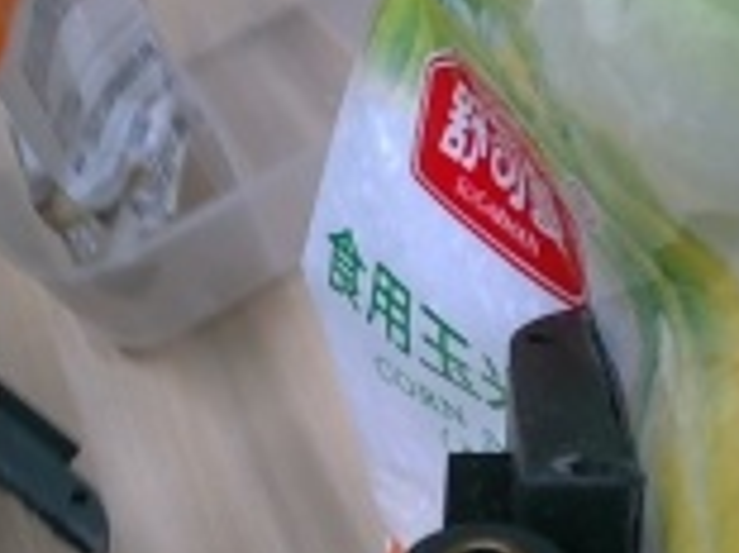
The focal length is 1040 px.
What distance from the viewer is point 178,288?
1.033 ft

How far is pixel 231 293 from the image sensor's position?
0.33 meters

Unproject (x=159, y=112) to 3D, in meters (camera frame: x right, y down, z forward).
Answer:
(-0.062, -0.049, 0.323)

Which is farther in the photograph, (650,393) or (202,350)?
(202,350)

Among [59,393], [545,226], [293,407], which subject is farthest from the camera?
[59,393]

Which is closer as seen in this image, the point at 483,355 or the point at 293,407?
the point at 483,355

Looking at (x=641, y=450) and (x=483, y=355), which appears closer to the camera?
(x=641, y=450)

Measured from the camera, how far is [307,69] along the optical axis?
1.325 ft

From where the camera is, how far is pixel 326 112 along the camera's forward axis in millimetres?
387

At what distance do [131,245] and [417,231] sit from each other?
0.571ft

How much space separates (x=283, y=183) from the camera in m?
0.30

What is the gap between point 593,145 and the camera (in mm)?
88

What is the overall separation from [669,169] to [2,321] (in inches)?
12.42

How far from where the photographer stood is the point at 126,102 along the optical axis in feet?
1.05

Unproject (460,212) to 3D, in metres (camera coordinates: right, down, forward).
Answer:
(0.011, -0.008, 0.128)

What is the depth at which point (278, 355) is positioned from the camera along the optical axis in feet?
1.06

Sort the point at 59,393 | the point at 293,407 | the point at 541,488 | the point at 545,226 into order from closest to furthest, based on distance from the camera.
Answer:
the point at 541,488
the point at 545,226
the point at 293,407
the point at 59,393

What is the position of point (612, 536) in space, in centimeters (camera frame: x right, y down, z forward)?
(1.8, 2.0, 7.6)

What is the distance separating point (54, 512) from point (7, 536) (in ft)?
0.40

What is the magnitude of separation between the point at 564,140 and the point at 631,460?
0.03 meters

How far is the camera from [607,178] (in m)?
0.09

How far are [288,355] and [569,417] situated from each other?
0.24 meters

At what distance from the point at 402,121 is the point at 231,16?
0.30 metres
